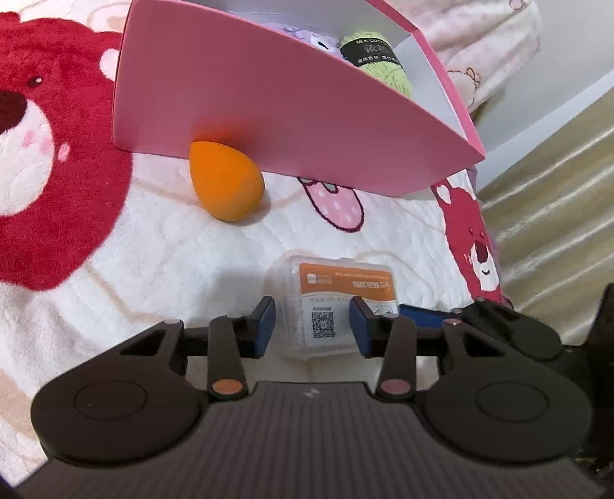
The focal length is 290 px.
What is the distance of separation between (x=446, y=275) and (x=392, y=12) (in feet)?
1.062

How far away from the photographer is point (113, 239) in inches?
4.88

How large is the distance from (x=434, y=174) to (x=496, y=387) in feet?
0.754

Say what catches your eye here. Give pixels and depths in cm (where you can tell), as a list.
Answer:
- pink cardboard box (268, 114): 14.5 cm
- orange teardrop makeup sponge (226, 180): 14.9 cm
- clear plastic box (331, 307)
- fleecy bear-print blanket (153, 253): 13.6 cm

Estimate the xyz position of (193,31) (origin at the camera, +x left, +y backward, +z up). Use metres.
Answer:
(0.045, -0.083, 0.081)

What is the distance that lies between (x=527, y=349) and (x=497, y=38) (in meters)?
0.471

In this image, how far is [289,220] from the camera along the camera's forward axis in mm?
204

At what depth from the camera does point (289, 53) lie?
0.347 ft

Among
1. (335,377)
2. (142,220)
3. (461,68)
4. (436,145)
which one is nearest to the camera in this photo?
(142,220)

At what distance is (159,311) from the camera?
0.128 meters

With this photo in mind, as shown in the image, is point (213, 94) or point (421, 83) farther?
point (421, 83)

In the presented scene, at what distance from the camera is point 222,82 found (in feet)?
0.379

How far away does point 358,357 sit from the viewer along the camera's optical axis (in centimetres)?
19.2

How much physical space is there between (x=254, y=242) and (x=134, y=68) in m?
0.124

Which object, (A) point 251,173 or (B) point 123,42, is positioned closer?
(B) point 123,42

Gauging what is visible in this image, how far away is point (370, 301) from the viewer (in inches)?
6.92

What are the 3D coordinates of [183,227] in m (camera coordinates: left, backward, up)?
(0.072, -0.152, 0.006)

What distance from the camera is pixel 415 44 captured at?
282 mm
